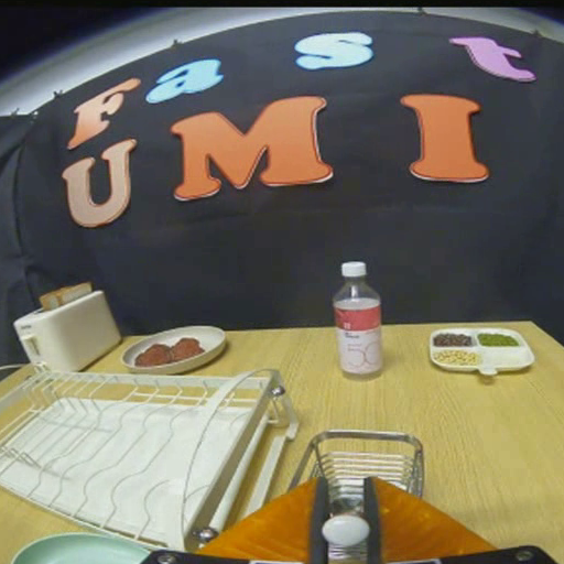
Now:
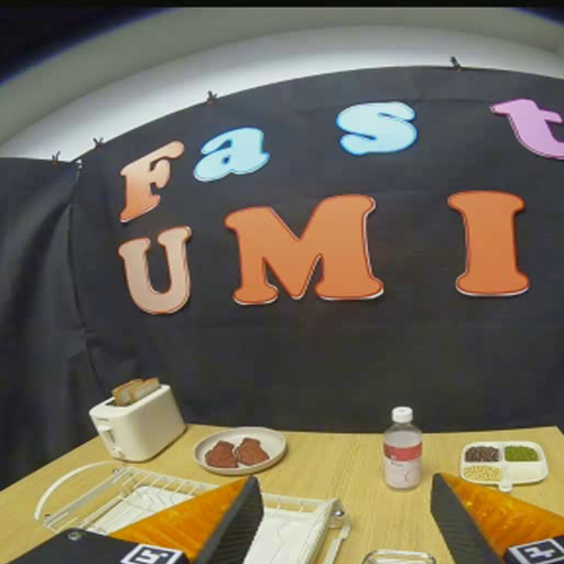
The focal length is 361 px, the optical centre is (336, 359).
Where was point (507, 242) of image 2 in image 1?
[463, 137]
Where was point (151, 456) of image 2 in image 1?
[79, 369]
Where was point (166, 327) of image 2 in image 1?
[105, 239]
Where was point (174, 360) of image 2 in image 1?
[113, 271]
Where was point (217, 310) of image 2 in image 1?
[158, 214]
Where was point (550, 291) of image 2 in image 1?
[511, 182]
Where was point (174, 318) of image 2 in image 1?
[113, 228]
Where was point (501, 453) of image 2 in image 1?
[475, 339]
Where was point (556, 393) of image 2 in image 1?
[525, 290]
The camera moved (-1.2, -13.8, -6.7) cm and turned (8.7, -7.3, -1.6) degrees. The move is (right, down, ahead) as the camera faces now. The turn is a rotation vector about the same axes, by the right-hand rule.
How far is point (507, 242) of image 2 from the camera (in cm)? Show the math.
Match in image 1: (463, 137)
Lens distortion: too large to triangulate
Depth ~ 61.8 cm
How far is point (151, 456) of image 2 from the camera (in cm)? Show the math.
Match in image 1: (79, 369)
Lens distortion: too large to triangulate
Depth ~ 68.4 cm
